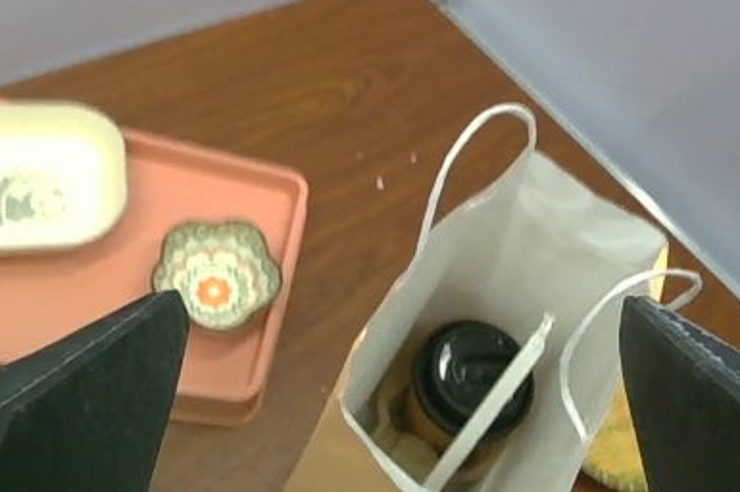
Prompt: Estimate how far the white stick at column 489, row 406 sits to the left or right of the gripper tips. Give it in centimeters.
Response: Roughly 4.1 centimeters to the right for the white stick at column 489, row 406.

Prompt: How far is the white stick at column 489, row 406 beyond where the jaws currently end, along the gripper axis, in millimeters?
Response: Still 138 millimeters.

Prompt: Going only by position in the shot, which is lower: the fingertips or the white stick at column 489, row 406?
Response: In the shot, the white stick at column 489, row 406 appears lower than the fingertips.

